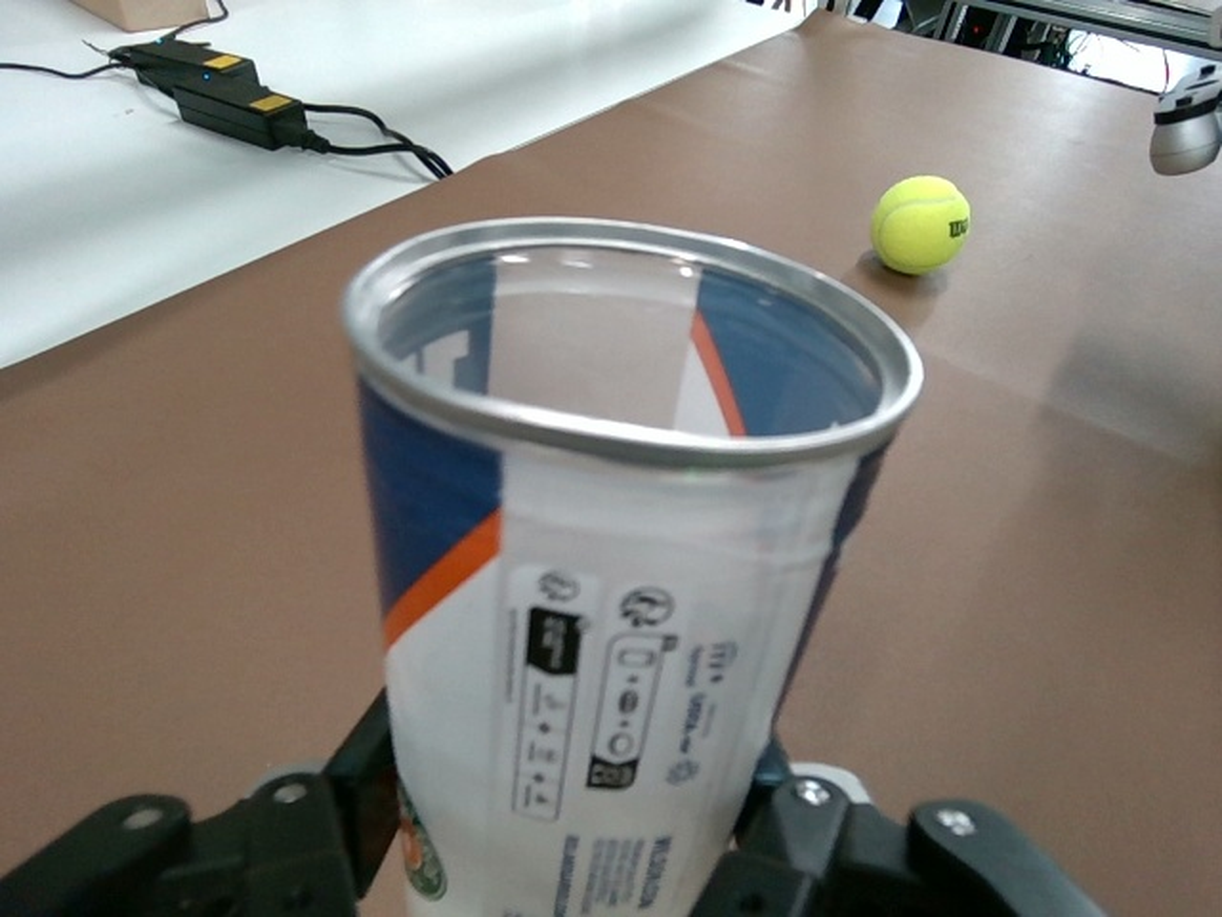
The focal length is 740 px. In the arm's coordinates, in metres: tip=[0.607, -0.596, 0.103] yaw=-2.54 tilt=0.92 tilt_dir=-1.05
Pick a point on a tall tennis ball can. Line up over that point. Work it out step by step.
Tall tennis ball can: pixel (611, 575)
Spot straight below the gripper: (558, 901)
Offset right in the picture ≈ 0.002 m
Offset up in the picture ≈ -0.025 m (measured parallel to the ground, though from here the point appears above the landing spot)
Picture right, in the arm's axes = (cos(yaw), sin(yaw)) = (cos(-2.54), sin(-2.54)) = (-0.824, -0.566)
Picture up, in the arm's axes = (-sin(yaw), cos(yaw)) = (0.566, -0.824)
Move = offset right × picture right + offset up × picture up = 0.002 × (-0.824, -0.566) + (-0.025) × (0.566, -0.824) = (-0.016, 0.019) m
New position = tip + move = (0.607, -0.596) + (-0.016, 0.019) = (0.591, -0.577) m
Distance to move = √((-0.016)² + 0.019²) = 0.025 m
Already lined up (within 0.02 m)? 0.025 ≥ 0.02, so no
